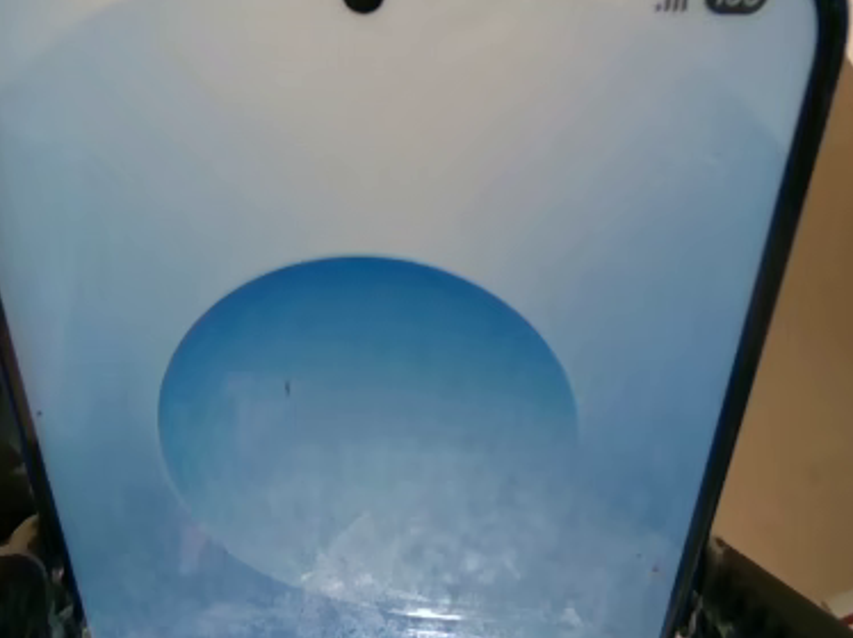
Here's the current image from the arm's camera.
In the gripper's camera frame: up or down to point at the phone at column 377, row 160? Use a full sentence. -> In image space, the end effector points at the phone at column 377, row 160 after moving up.
